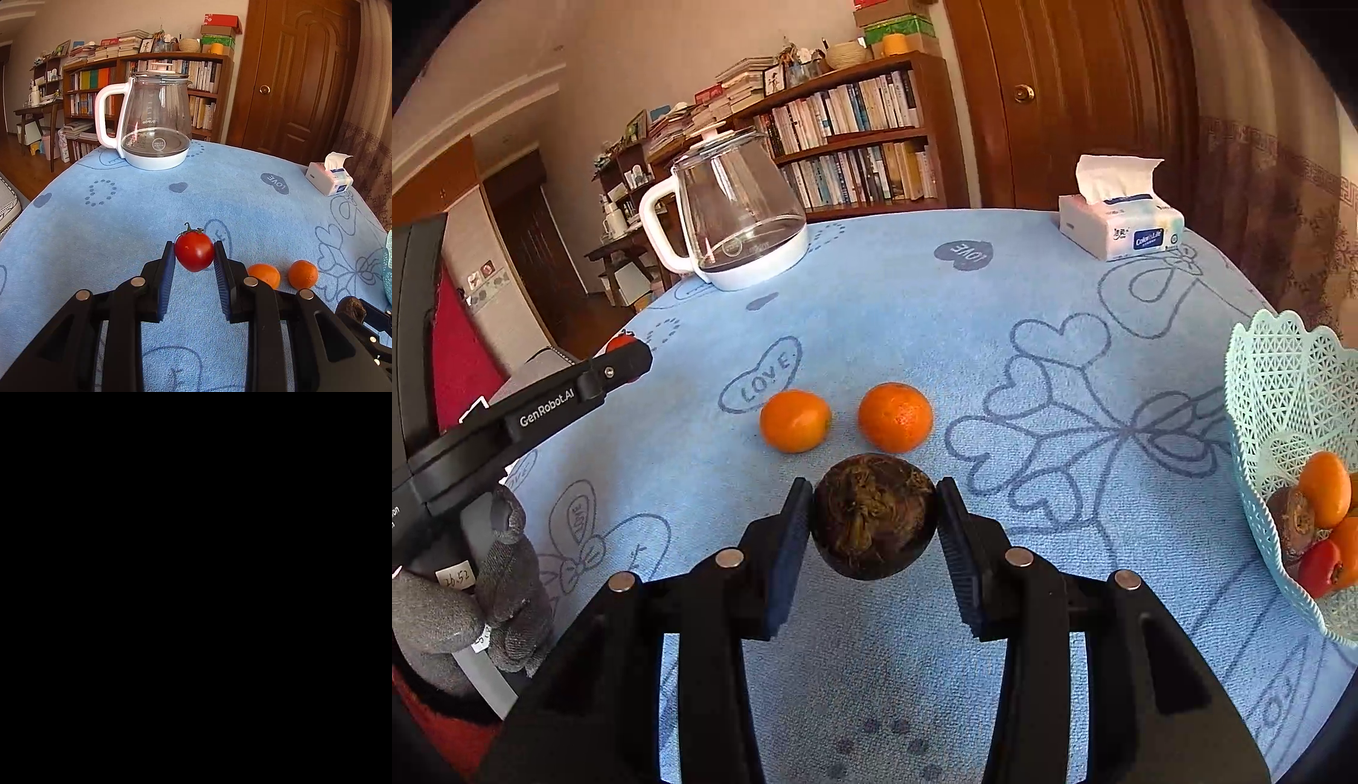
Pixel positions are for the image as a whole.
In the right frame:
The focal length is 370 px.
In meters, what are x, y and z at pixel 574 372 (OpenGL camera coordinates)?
(-0.106, 0.008, -0.101)

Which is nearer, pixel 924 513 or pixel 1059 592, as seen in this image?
pixel 1059 592

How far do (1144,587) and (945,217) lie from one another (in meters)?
0.475

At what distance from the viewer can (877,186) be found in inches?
46.92

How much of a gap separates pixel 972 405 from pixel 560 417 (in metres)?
0.202

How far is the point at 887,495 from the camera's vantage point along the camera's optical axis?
0.105 meters

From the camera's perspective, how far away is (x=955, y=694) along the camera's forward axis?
0.106 m

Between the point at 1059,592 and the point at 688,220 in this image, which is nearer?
the point at 1059,592

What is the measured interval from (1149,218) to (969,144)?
106.4cm

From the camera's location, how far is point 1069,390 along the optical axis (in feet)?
0.652

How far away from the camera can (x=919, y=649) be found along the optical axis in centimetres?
12.4

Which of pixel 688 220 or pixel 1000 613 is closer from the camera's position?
pixel 1000 613

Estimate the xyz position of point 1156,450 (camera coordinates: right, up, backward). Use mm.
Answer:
(153, -30, -155)

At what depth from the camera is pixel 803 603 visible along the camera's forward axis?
0.485 ft

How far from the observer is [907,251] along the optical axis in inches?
15.05

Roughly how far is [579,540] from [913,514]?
24.8 centimetres

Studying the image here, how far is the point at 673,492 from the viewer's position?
21.1 centimetres
